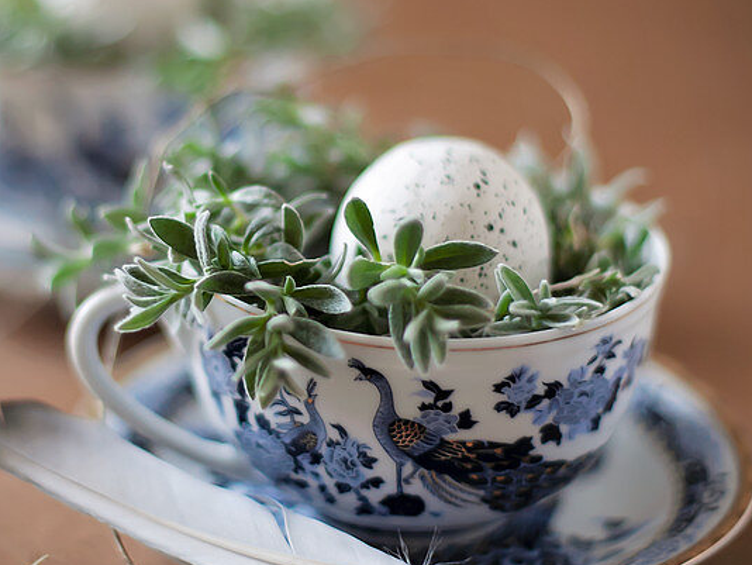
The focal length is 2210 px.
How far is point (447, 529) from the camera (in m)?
0.440
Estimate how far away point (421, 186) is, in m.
0.437
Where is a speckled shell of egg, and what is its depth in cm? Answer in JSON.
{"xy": [454, 205], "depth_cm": 43.4}
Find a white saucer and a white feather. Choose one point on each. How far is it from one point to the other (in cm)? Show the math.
White saucer: pixel (593, 519), depth ≈ 45.5 cm
White feather: pixel (200, 513), depth ≈ 44.3 cm
Offset across the image ≈ 8.1 cm
Depth offset = 45.5 - 44.3 = 1.2 cm
Distance = sqrt(offset across the image^2 + depth offset^2) = sqrt(8.1^2 + 1.2^2) = 8.2 cm
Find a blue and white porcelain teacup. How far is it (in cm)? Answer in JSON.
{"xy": [406, 416], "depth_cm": 42.0}
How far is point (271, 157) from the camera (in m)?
0.476
